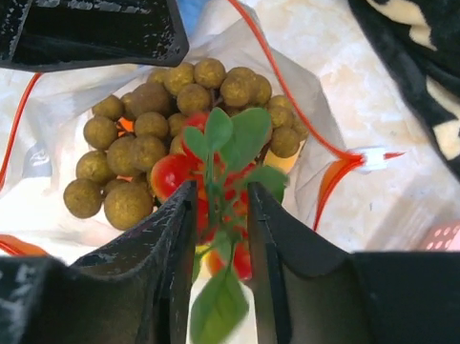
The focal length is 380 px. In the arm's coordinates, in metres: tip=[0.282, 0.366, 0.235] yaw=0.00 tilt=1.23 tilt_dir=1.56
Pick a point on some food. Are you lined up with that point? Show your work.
Food: pixel (83, 193)
Going straight down, the gripper lands at: (222, 194)
Offset right in the image ≈ -0.080 m
Offset up in the image ≈ 0.013 m
Image right, in the arm's axes = (cos(yaw), sin(yaw)) = (cos(0.00), sin(0.00)) = (1.000, 0.000)
Image up, in the arm's axes = (-sin(yaw), cos(yaw)) = (0.000, 1.000)
Move = offset right * image right + offset up * image up = -0.080 * (1.000, 0.000) + 0.013 * (0.000, 1.000) = (-0.080, 0.013) m
Target = tip + move = (0.282, 0.366) + (-0.080, 0.013) = (0.202, 0.379) m
Length of the move = sqrt((-0.080)^2 + 0.013^2) = 0.081 m
Lined up (within 0.02 m)? 0.081 >= 0.02, so no
